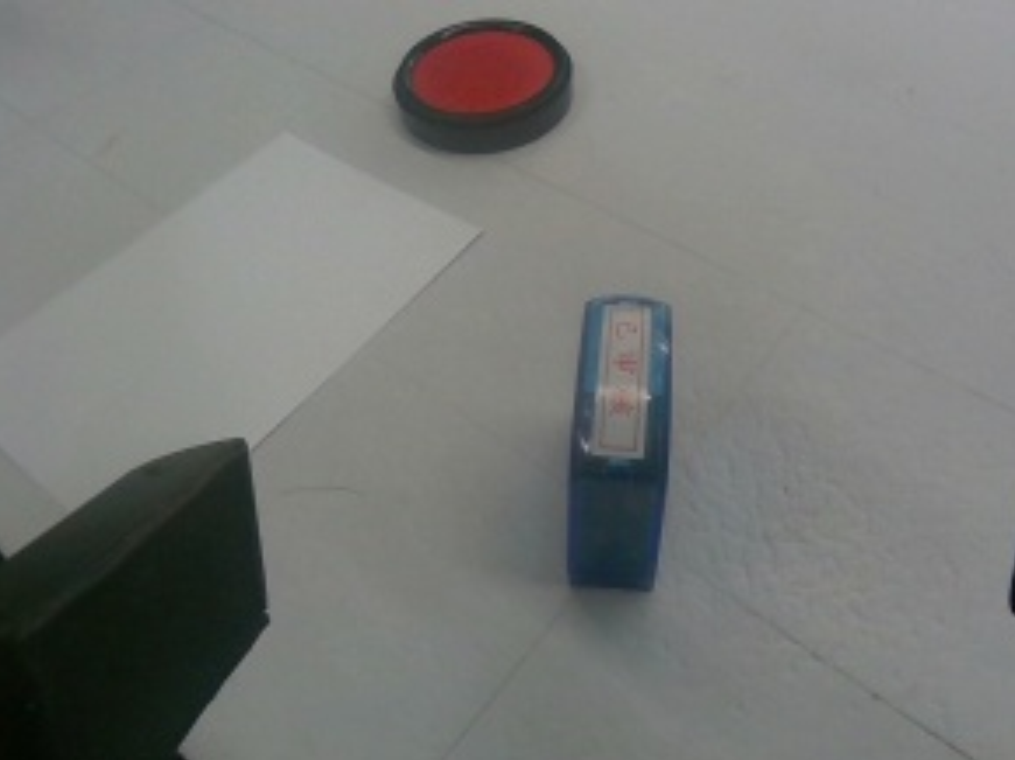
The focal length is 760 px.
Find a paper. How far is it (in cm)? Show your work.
Pixel: (166, 358)
Edges: (21, 466), (403, 194)
Apparent size = √((403 - 21)² + (466 - 194)²) = 469 px
Physical size ≈ 14.9 cm
Distance from the camera = focal length · physical size / apparent size = 760 · 14.9 / 469 = 24.1 cm
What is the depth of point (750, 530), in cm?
19.6
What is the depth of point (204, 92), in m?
0.318
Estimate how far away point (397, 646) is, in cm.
18.6
